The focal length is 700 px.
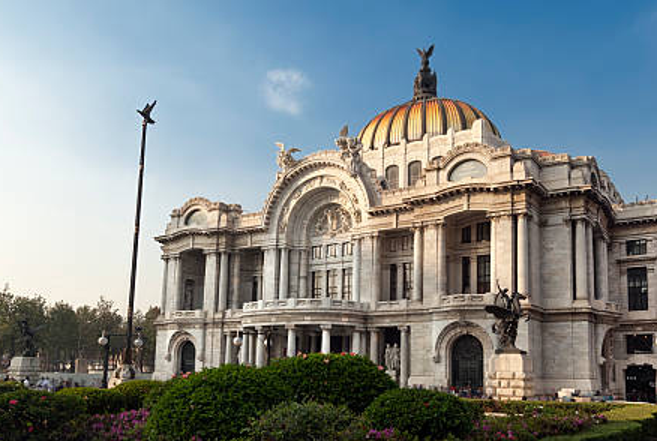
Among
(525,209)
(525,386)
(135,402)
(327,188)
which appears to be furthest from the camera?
(327,188)

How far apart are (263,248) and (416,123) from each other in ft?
58.9

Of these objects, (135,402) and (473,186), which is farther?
(473,186)

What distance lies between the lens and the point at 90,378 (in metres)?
64.5

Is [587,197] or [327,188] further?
[327,188]

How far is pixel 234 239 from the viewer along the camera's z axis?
205 feet

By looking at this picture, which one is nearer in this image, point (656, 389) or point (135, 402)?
point (135, 402)

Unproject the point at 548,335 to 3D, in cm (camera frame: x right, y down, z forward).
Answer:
(1434, 750, 4546)

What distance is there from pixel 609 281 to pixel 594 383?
1136 cm

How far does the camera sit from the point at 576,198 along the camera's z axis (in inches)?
1810

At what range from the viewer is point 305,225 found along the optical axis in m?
59.4

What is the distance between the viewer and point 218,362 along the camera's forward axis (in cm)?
6082

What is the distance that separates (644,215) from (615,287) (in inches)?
231

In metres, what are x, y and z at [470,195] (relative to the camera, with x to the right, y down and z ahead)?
(9.61, -1.67, 47.23)

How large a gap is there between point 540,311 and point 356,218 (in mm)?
16479

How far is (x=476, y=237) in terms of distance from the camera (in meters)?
50.7

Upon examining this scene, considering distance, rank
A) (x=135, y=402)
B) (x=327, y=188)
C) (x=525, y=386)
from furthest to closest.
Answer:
(x=327, y=188)
(x=525, y=386)
(x=135, y=402)

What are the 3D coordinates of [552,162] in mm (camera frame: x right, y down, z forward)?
(15375, -3943, 47279)

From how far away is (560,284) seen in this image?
4569 centimetres

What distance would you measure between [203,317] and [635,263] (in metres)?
35.3

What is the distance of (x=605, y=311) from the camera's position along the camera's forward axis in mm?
46571

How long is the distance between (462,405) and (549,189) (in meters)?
33.8

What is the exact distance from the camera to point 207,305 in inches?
2443
